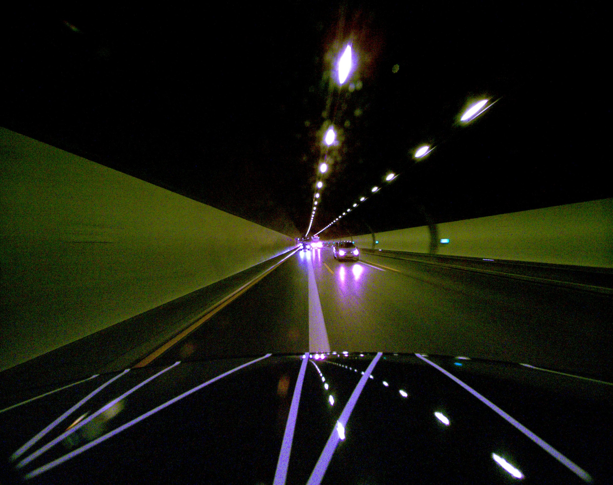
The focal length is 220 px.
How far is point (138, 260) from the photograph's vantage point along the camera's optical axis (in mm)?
4992

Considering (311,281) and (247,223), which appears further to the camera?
(247,223)

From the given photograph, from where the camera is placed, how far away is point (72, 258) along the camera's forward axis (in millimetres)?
3613

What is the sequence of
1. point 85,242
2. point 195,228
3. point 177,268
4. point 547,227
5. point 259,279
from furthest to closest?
point 547,227 → point 259,279 → point 195,228 → point 177,268 → point 85,242

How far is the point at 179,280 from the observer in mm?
6328

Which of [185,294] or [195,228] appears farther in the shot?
[195,228]

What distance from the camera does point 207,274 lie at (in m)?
8.01

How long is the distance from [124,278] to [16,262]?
1.70m

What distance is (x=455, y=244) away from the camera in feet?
61.9

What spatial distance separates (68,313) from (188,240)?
3926 millimetres

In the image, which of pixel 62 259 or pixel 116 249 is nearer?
pixel 62 259

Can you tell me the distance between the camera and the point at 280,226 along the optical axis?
89.1 ft

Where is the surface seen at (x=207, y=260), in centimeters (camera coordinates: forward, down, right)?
(825, 60, -386)

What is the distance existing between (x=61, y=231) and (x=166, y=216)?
2532mm

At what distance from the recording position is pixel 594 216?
31.4 ft

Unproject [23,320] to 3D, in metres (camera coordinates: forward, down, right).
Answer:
(2.89, 1.00, -3.82)

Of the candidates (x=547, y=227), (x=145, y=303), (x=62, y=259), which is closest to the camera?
(x=62, y=259)

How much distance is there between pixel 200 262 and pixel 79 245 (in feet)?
13.0

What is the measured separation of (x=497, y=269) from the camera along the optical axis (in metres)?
8.40

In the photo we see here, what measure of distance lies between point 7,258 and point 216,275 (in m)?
6.00

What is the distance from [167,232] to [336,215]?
47.7 metres

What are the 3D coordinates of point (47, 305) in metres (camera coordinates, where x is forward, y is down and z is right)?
(3.18, 0.89, -3.84)

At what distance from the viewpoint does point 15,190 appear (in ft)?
9.49
